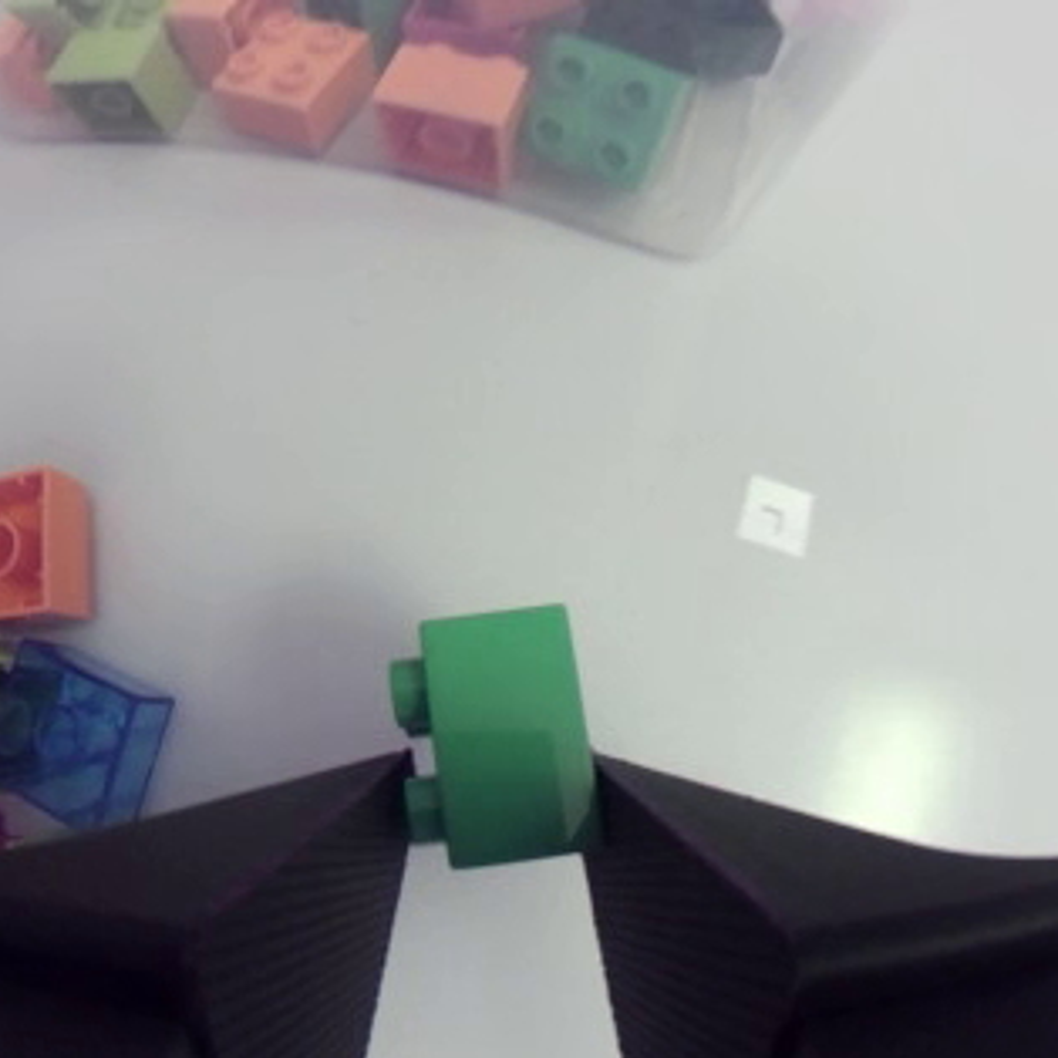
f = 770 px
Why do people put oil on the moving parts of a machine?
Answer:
Oil reduces friction, so the parts move smoothly and wear out more slowly.
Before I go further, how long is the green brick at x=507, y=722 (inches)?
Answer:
1.3 in
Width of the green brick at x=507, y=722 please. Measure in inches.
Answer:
0.8 in
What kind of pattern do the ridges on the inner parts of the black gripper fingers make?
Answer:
Stripes
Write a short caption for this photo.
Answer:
Robot gripper holding a toy brick
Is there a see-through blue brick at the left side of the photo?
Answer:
Yes, a translucent blue one.
